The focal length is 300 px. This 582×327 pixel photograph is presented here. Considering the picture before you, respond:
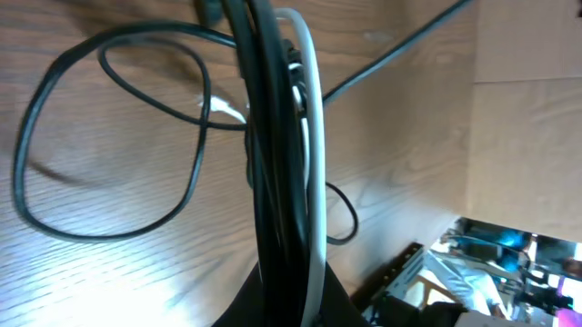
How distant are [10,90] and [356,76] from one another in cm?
37.1

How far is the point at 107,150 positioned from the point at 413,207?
589 millimetres

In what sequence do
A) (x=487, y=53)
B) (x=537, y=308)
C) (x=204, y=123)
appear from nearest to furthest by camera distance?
1. (x=204, y=123)
2. (x=487, y=53)
3. (x=537, y=308)

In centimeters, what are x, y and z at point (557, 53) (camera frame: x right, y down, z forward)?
(61.3, -25.7, 67.7)

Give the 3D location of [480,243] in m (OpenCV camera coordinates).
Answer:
(1.958, 0.835, 3.056)

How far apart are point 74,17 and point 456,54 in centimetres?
75.3

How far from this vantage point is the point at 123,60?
0.223 metres

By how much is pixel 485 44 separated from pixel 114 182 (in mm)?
904

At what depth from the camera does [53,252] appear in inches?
8.23

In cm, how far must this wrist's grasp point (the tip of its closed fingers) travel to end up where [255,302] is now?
3.3

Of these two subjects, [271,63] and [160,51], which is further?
[160,51]

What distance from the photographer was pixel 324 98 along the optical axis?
387 millimetres

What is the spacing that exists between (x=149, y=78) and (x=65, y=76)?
0.183ft

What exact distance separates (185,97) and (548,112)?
85.7cm

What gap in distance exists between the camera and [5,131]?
0.603ft

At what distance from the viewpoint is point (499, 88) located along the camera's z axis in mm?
773

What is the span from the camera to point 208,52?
0.270 m

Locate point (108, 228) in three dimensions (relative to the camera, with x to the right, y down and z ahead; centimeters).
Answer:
(-14.6, 5.1, 23.2)

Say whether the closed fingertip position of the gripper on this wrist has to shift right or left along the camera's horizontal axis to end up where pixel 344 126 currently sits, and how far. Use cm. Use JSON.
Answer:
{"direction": "right", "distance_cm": 7.5}

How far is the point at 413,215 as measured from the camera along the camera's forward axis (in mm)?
647

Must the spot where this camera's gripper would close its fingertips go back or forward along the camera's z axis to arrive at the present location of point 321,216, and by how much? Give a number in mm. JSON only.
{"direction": "back", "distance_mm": 24}

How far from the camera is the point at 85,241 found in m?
0.222

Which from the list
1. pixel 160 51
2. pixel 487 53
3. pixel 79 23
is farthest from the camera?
pixel 487 53

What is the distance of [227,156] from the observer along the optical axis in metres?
0.300

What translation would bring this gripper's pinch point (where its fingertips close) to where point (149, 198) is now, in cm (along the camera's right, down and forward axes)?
(-12.1, -0.4, 15.6)

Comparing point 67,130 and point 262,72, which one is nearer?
point 262,72

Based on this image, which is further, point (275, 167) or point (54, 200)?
point (54, 200)
